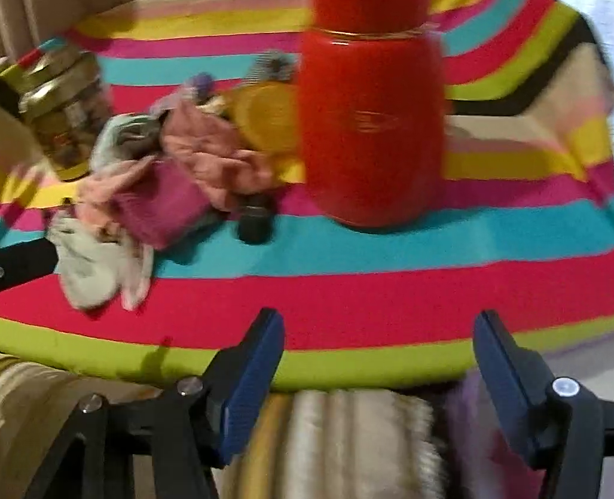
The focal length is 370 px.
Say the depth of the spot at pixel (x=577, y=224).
11.0 in
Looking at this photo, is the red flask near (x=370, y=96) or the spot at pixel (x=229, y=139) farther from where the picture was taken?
the spot at pixel (x=229, y=139)
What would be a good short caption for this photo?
Robot gripper facing a striped couch
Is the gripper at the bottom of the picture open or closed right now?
It's open
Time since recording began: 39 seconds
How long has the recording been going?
39 seconds
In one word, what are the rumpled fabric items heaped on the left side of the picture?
Socks
